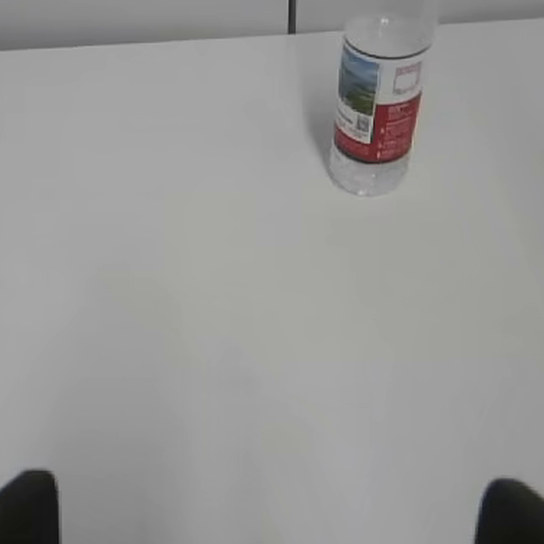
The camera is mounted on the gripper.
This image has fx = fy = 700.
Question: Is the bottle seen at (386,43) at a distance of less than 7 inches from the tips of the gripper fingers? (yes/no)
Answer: no

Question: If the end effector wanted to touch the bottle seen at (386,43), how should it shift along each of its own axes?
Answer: right 3.1 inches, up 3.0 inches, forward 16.0 inches

